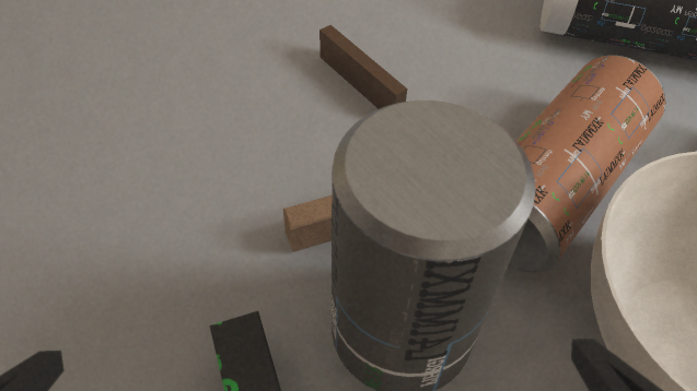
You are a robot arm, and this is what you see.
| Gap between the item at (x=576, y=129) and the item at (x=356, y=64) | 7.2 cm |
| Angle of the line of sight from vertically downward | 37 degrees |
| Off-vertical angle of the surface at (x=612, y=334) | 12 degrees |
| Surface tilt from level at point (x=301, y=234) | 90 degrees |
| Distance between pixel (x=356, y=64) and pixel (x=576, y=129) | 13.9 cm |
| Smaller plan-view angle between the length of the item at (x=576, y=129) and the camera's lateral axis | 50 degrees |
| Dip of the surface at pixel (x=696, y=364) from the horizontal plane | 0 degrees |
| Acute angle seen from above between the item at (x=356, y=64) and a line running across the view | 51 degrees |
